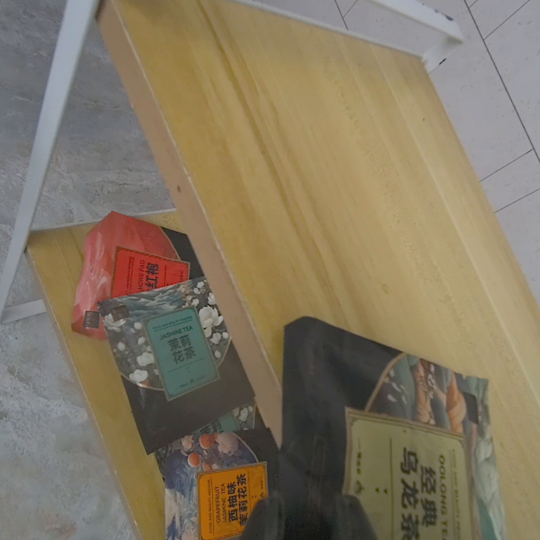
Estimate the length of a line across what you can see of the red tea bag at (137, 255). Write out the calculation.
Physical size ≈ 7.7 cm
Edges: (76, 297), (175, 231)
Size in pixels = √((175 - 76)² + (297 - 231)²) = 119 px
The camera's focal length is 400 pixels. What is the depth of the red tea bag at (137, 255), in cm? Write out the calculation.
Depth = focal length × physical size / size in pixels = 400 × 7.7 / 119 = 25.9 cm
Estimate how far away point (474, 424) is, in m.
0.15
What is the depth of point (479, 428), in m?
0.15
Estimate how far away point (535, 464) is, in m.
0.17
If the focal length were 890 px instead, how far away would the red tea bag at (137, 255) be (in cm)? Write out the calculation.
Depth = focal length × physical size / size in pixels = 890 × 7.7 / 119 = 57.6 cm
